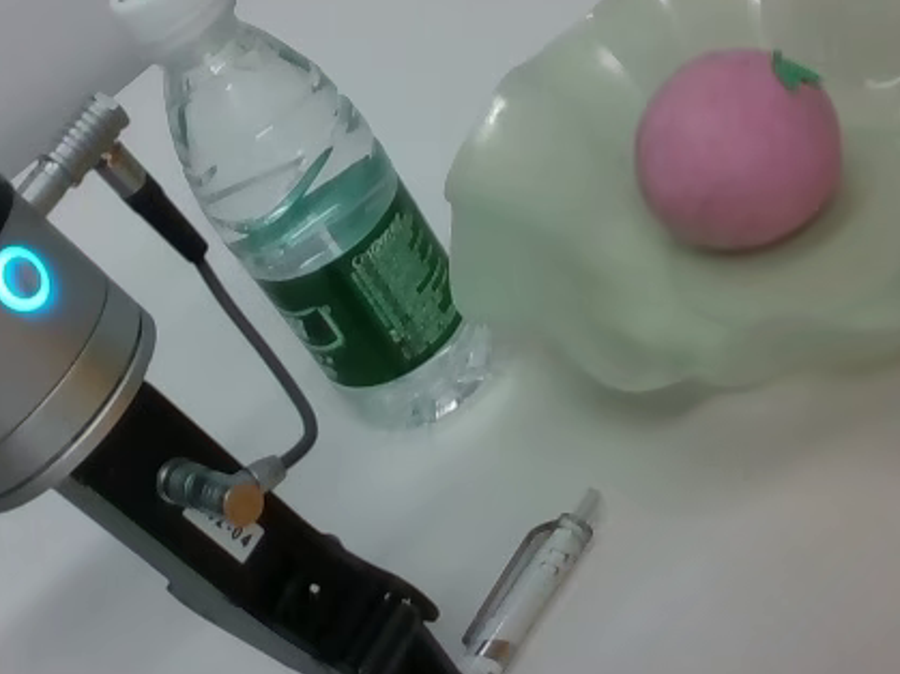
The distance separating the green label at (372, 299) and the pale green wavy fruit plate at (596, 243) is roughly 9 cm.
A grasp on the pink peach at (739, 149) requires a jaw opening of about 6 cm.
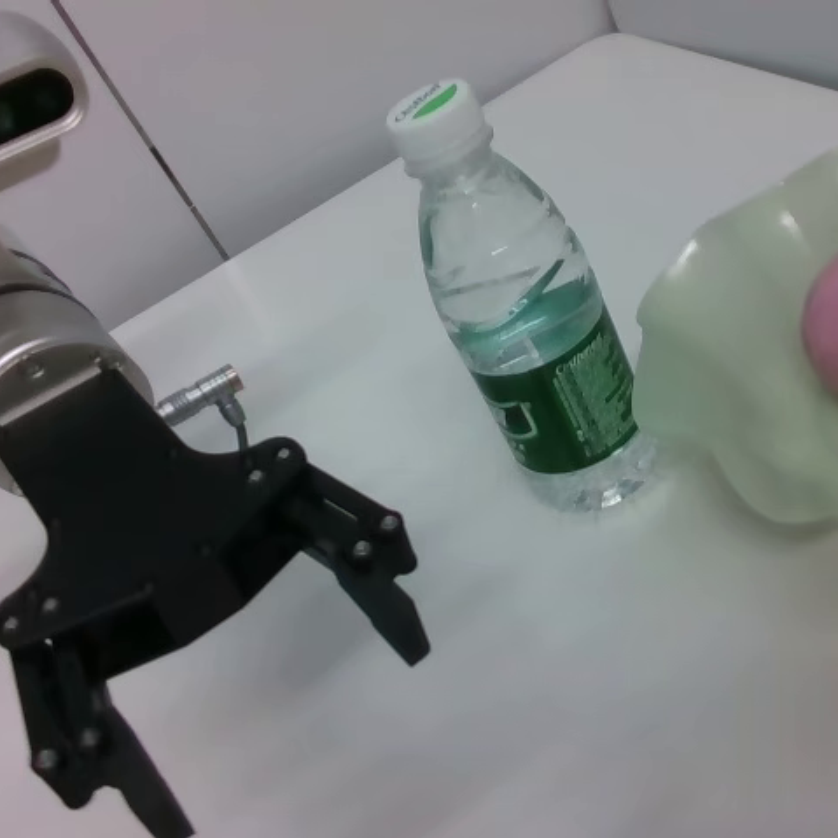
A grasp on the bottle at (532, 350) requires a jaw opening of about 6 cm.
